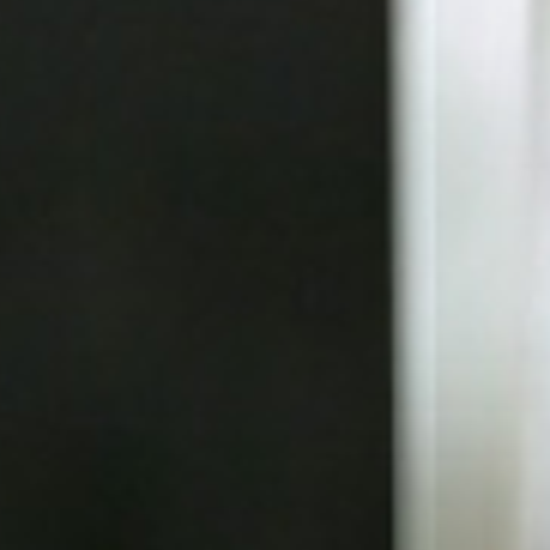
Input: does the point at column 184, row 111 sit further than 1.7 in away from the lens
Output: yep
Input: I'd like to know the distance between the point at column 184, row 111 and the point at column 371, row 232.
Output: 0.7 in
Input: Along the viewing direction, how far away is the point at column 21, row 456?
Output: 3.5 in
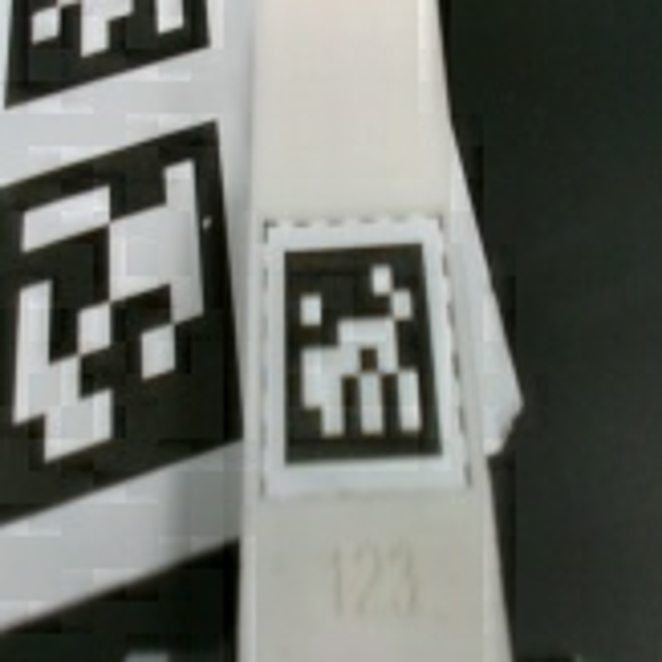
Input: does the point at column 659, row 489 sit further than 2.7 in away from the lens
Output: yep
Input: I'd like to know the distance between the point at column 659, row 489 and the point at column 566, row 205.
Output: 1.5 in
Input: Along the viewing direction, how far away is the point at column 192, row 590?
Output: 4.2 in
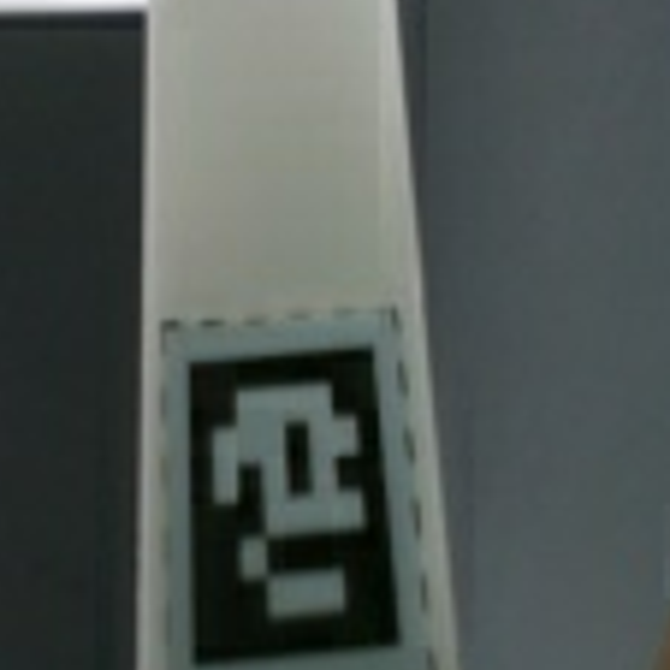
Input: does the point at column 584, row 447 sit further than 9 in away from the lens
Output: yep
Input: I'd like to know the distance between the point at column 50, row 56 and the point at column 121, row 352.
Output: 2.5 in
Input: Along the viewing direction, how far away is the point at column 542, row 317?
Output: 13.0 in
